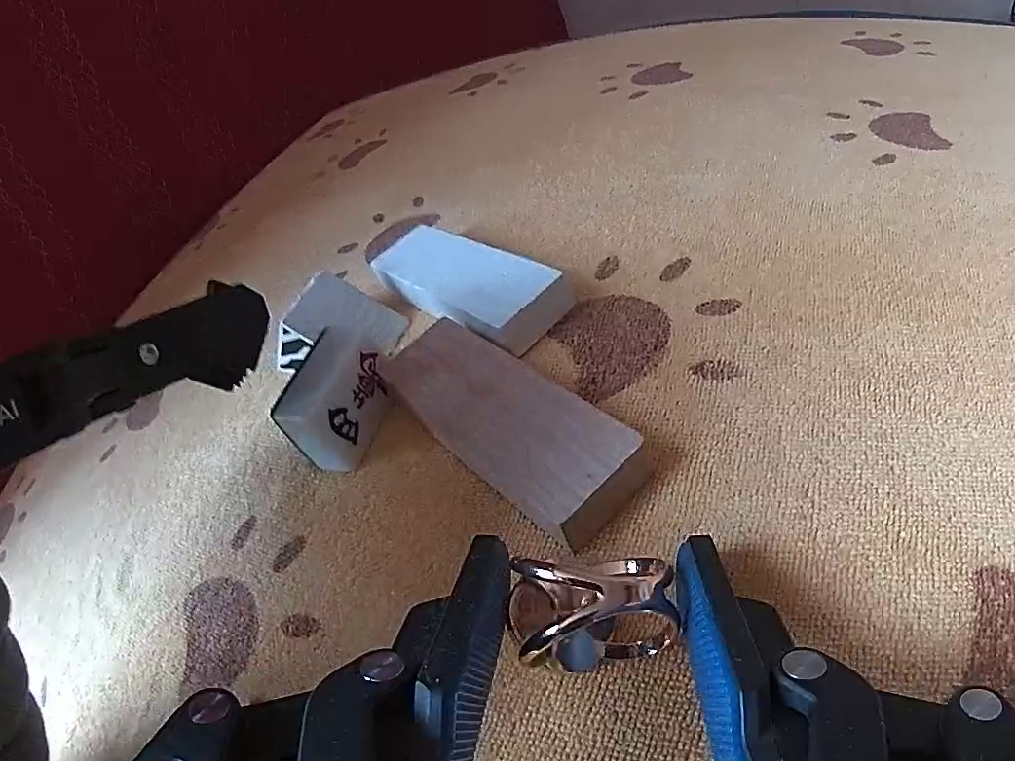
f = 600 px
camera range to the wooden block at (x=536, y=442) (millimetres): 143
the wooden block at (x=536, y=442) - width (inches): 1.2
